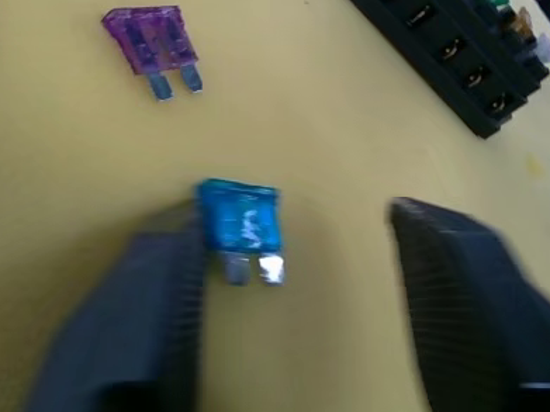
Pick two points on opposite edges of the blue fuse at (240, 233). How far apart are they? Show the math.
Physical size ≈ 1.9 cm
Edge pixels: (236, 182), (244, 283)
Size in pixels = √((244 − 236)² + (283 − 182)²) = 101 px
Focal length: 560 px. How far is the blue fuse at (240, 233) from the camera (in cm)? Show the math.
Depth = focal length × physical size ÷ size in pixels = 560 × 1.9 ÷ 101 = 10.5 cm
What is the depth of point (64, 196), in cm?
8.8
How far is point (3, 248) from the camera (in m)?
0.078
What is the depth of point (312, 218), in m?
0.120
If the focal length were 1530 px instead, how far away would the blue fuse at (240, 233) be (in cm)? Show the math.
Depth = focal length × physical size ÷ size in pixels = 1530 × 1.9 ÷ 101 = 28.8 cm
